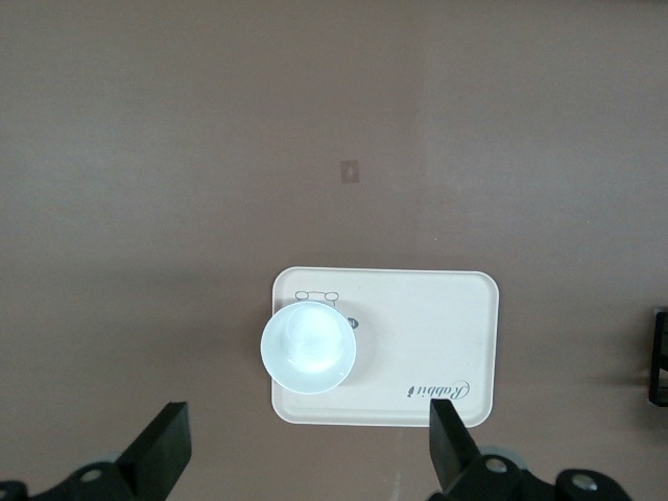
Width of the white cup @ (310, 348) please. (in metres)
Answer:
Around 0.118 metres, I'd say.
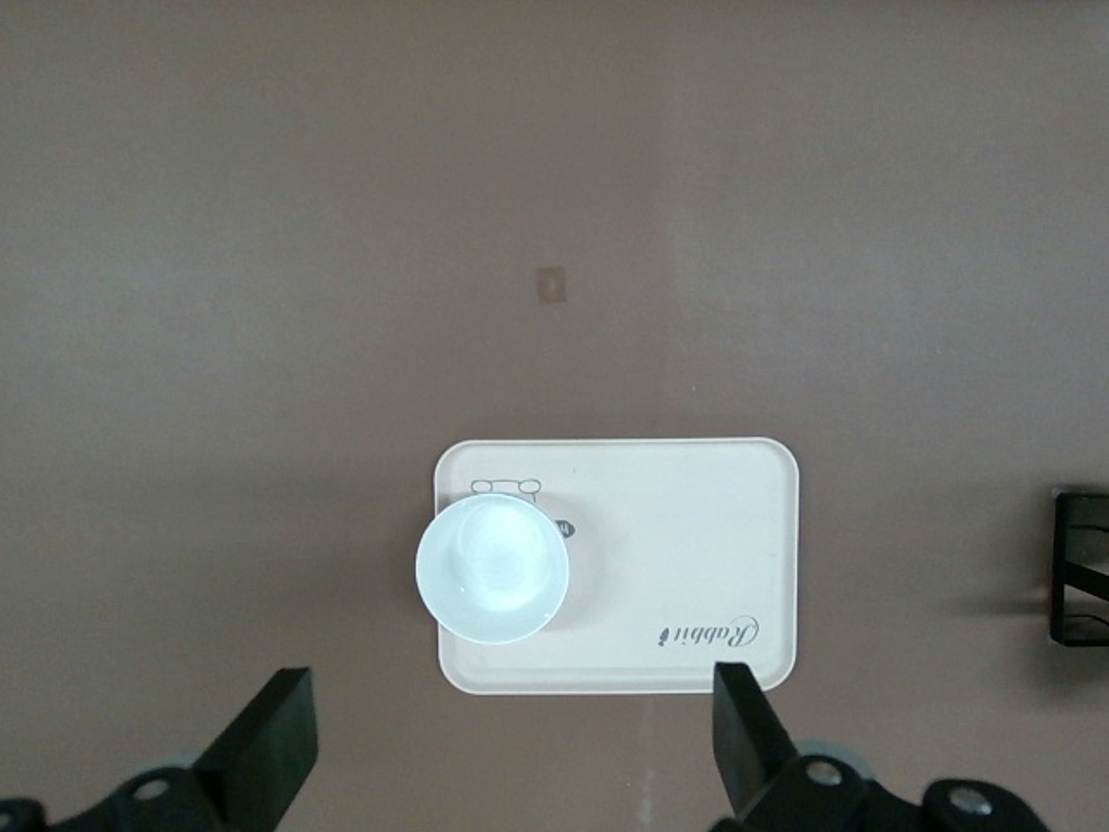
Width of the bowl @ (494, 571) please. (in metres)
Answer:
Around 0.120 metres, I'd say.
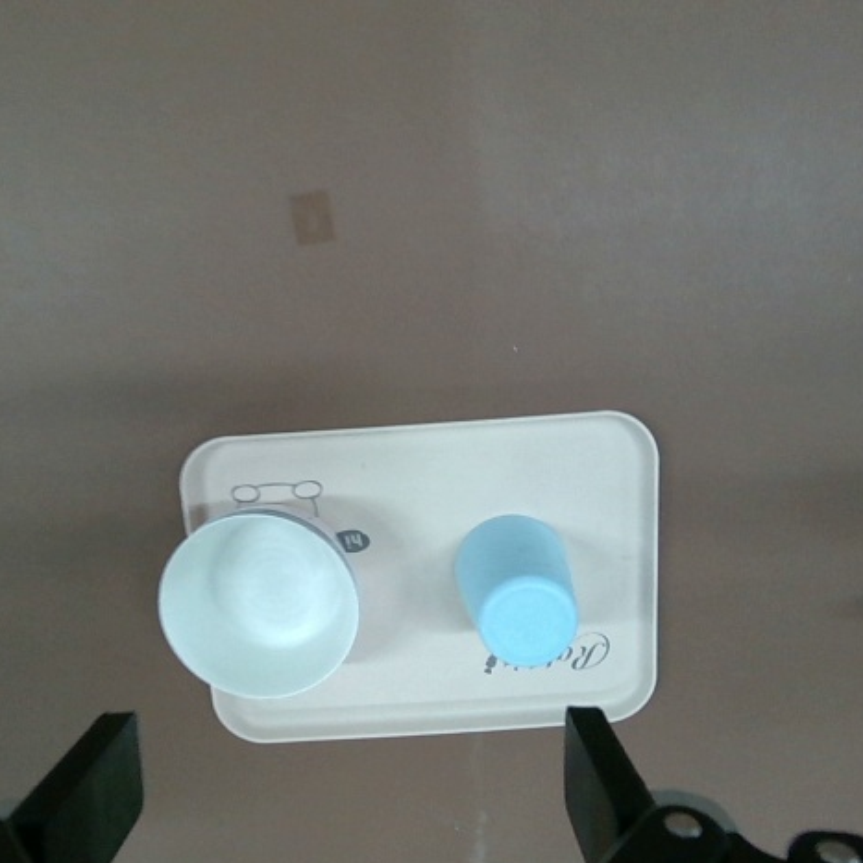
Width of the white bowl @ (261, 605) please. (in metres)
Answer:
Around 0.116 metres, I'd say.
